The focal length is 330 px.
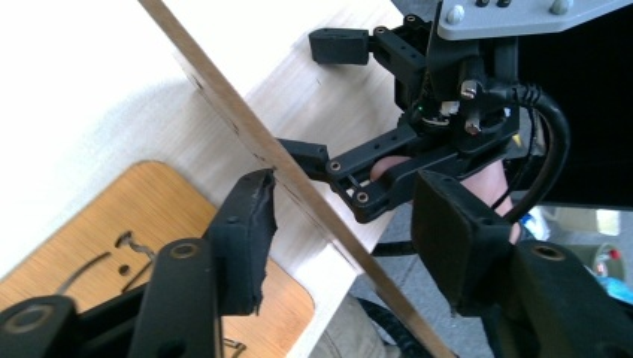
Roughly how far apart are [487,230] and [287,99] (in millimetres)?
179

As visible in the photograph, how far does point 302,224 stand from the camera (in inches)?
8.60

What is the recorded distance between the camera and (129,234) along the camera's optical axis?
0.543 feet

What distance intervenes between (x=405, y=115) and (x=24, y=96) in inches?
7.71

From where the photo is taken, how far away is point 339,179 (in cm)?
16.5

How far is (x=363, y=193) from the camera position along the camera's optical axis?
0.156 metres

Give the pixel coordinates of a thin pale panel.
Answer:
(247, 124)

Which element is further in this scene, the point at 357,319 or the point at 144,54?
the point at 357,319

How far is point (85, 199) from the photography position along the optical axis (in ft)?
0.559

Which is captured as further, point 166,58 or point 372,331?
point 372,331

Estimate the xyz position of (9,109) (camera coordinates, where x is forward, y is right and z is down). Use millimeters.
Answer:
(161, -153, -35)

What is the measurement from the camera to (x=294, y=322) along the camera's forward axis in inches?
8.10

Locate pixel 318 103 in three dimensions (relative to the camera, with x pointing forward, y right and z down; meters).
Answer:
(0.235, 0.001, -0.055)

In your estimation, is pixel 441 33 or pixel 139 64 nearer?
pixel 441 33

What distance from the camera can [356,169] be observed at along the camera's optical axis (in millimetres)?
164

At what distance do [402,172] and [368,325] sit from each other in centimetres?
22.3

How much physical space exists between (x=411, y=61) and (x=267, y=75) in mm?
94

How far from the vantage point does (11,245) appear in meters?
0.156
